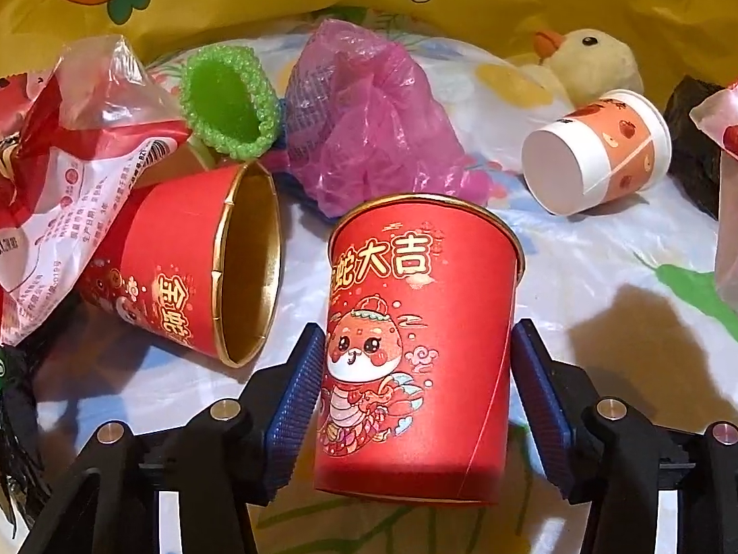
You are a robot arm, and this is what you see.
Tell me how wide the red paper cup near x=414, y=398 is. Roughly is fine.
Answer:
Approx. 2 inches
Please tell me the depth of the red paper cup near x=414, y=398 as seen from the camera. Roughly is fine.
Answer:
Approx. 4 inches
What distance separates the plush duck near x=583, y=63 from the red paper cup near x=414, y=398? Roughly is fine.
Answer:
Approx. 17 inches
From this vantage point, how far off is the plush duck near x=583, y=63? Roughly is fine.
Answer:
Approx. 16 inches
